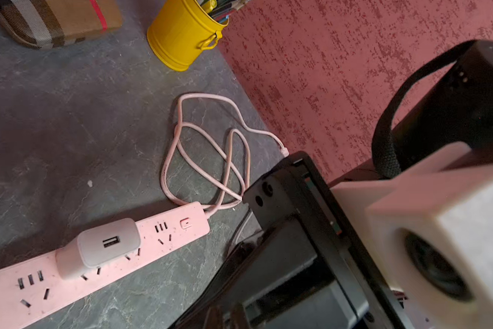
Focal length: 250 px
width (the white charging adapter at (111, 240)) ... 2.6 centimetres
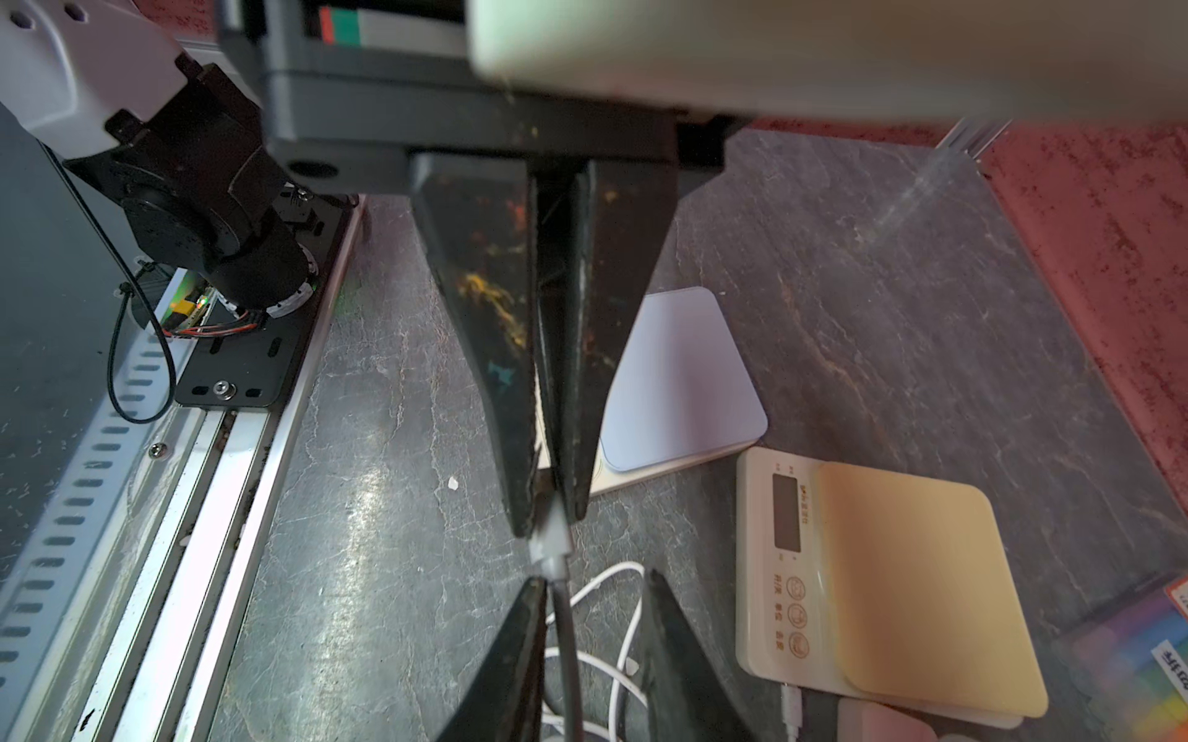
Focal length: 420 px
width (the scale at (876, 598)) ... 17.9 centimetres
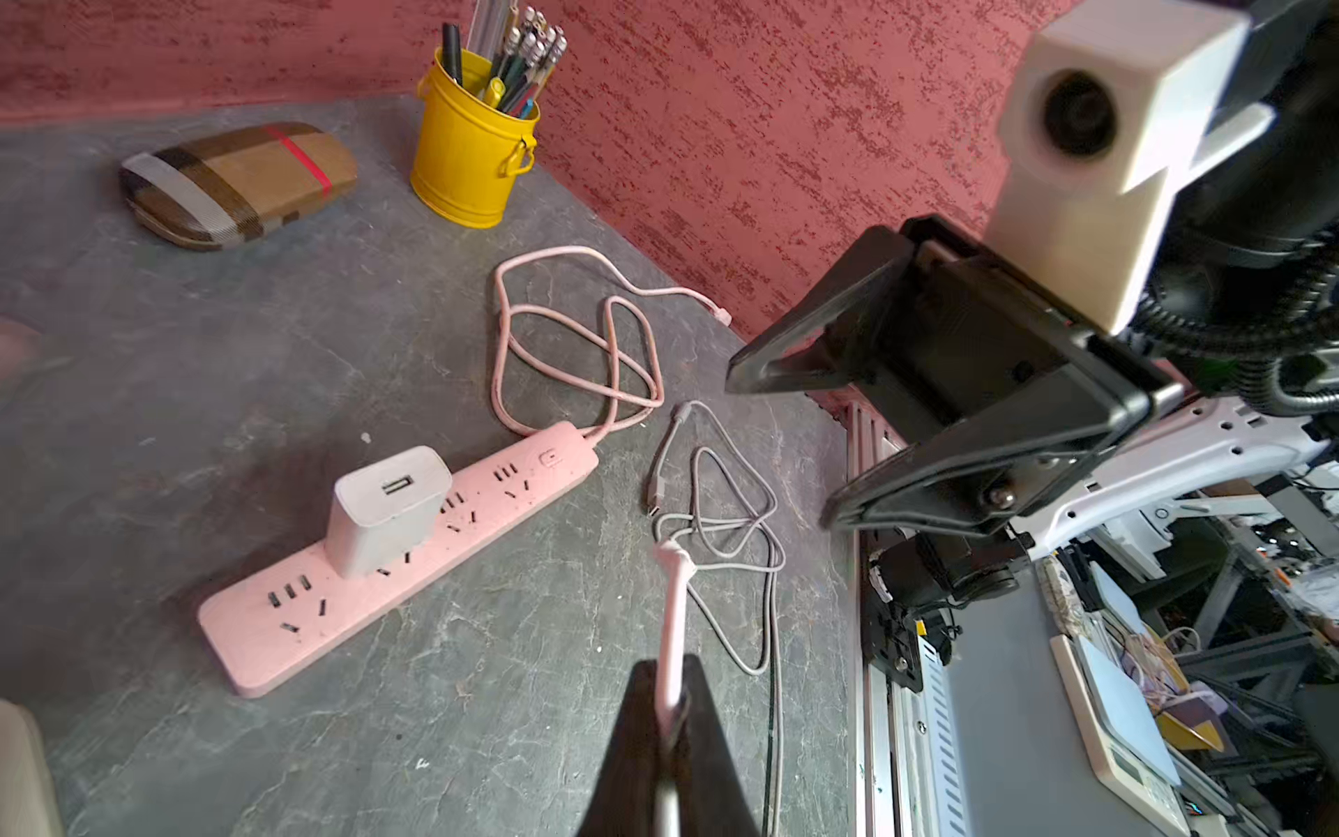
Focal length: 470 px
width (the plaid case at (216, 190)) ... 7.3 centimetres
